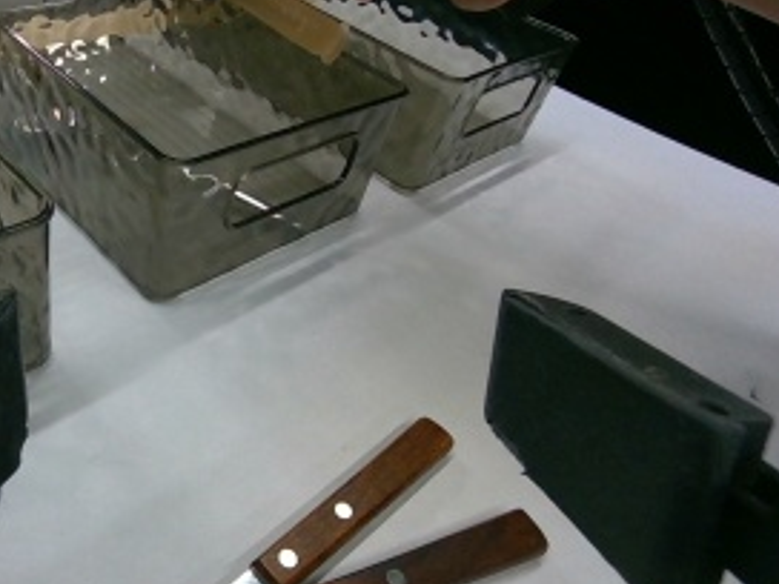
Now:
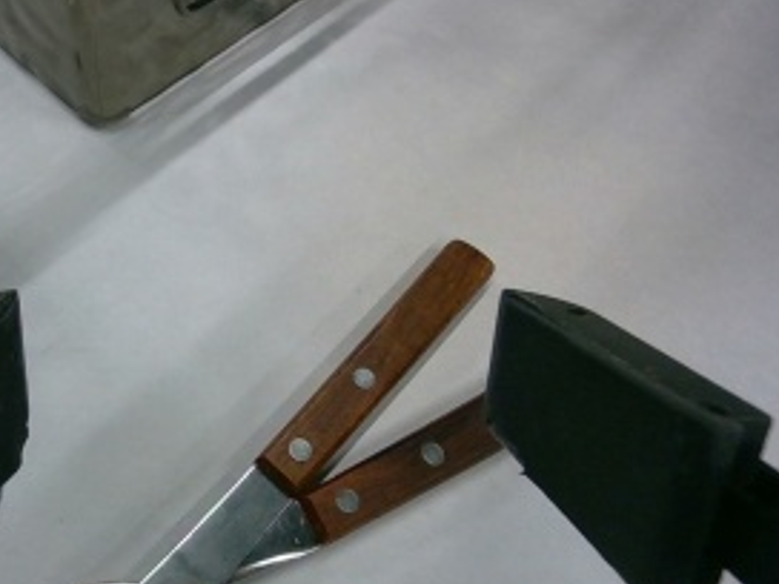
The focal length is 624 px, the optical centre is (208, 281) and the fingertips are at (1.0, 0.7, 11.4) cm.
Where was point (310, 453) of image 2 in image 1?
[296, 562]
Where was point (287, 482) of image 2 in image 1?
[276, 583]
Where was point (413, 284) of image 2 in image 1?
[387, 447]
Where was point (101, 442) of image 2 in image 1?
[126, 536]
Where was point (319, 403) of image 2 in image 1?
[306, 525]
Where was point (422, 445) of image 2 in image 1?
[388, 571]
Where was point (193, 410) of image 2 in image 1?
[204, 521]
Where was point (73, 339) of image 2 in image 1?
[114, 453]
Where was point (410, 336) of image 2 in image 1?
[383, 483]
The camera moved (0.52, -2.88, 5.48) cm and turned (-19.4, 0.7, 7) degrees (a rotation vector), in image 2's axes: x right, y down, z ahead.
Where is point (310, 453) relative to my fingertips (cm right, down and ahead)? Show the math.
Match in image 1: (296, 562)
Lens distortion: small
Corrected for the turn = (296, 562) rotated by (19.4, -0.7, -7) degrees = (300, 323)
Parallax in y = 323 - 453 = -130 px
Pixels from centre = 323 - 281 = 42 px
Depth = (focal length * move down - pixels from centre * move ahead) / parallax = (624 * (-2.88) - 42 * 5.48) / (-130) = (-1797.12 - 230.16) / (-130) = -2027.28 / (-130) = 15.6 cm
Right of the camera = (x - centre x) * depth / focal length = (310 - 208) * 15.6 / 624 = 2.6 cm
Down from the camera = (y - centre y) * depth / focal length = (453 - 281) * 15.6 / 624 = 4.3 cm
From the fingertips = (right, down, depth) - fingertips = (2.6, 4.3, 15.6) - (1.0, 0.7, 11.4) = (1.6, 3.6, 4.2) cm
Between the fingers? no
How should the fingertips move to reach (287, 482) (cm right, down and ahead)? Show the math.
Match in image 1: (276, 583)
Lens distortion: small
Corrected for the turn = (276, 583) rotated by (19.4, -0.7, -7) degrees = (283, 343)
Parallax in y = 343 - 482 = -139 px
Pixels from centre = 343 - 281 = 62 px
Depth = (focal length * move down - pixels from centre * move ahead) / parallax = (624 * (-2.88) - 62 * 5.48) / (-139) = (-1797.12 - 339.76) / (-139) = -2136.88 / (-139) = 15.4 cm
Right of the camera = (x - centre x) * depth / focal length = (287 - 208) * 15.4 / 624 = 1.9 cm
Down from the camera = (y - centre y) * depth / focal length = (482 - 281) * 15.4 / 624 = 5.0 cm
From the fingertips = (right, down, depth) - fingertips = (1.9, 5.0, 15.4) - (1.0, 0.7, 11.4) = (0.9, 4.3, 4.0) cm
Between the fingers? no
